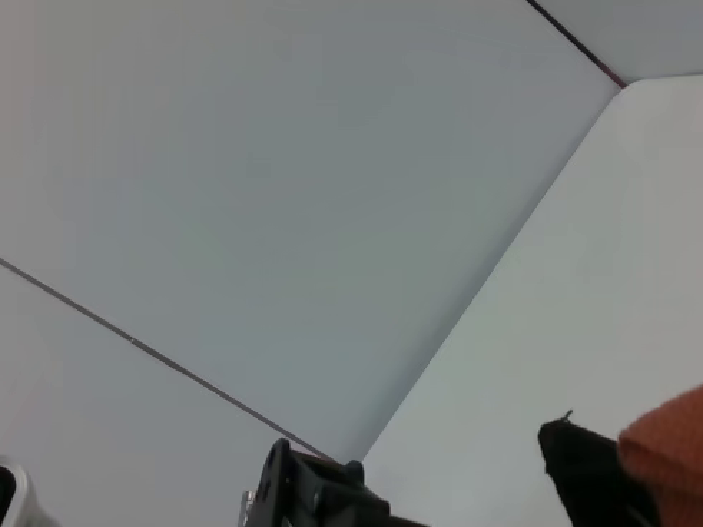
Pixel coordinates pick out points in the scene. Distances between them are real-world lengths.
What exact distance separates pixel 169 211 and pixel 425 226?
0.216 metres

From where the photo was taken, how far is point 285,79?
0.686 m

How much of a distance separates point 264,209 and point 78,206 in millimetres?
142

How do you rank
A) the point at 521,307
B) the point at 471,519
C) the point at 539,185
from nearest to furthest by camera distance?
the point at 471,519 < the point at 521,307 < the point at 539,185

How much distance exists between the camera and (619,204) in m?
0.634

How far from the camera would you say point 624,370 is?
52.3 cm

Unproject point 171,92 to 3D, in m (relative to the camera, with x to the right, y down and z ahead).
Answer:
(-0.138, -0.131, 0.662)

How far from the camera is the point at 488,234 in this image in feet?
2.489

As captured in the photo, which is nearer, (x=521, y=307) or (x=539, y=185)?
(x=521, y=307)

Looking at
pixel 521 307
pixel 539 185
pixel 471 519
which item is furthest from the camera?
pixel 539 185

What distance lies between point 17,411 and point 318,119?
12.81 inches

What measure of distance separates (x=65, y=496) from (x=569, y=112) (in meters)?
0.527

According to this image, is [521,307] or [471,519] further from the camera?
[521,307]

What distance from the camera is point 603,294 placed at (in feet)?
1.918

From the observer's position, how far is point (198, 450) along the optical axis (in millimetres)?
716

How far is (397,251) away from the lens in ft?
2.418

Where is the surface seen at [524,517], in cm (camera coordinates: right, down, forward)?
(10.2, 15.0, 51.7)

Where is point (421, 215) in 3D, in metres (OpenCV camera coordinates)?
(0.060, -0.041, 0.738)

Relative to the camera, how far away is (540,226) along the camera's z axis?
27.80 inches

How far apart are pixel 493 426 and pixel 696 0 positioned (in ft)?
1.027

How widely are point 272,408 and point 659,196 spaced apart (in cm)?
35.0

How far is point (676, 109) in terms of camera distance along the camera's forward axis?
2.125 ft
